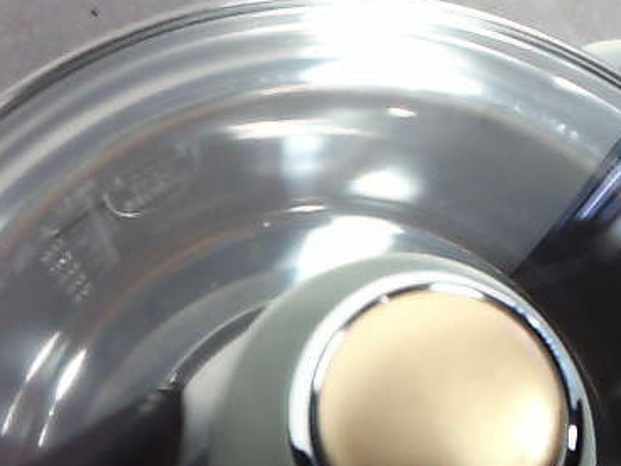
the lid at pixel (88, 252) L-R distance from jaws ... 0.077 m to the left.
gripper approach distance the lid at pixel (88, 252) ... 0.065 m.
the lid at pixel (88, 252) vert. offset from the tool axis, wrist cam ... 0.004 m up.
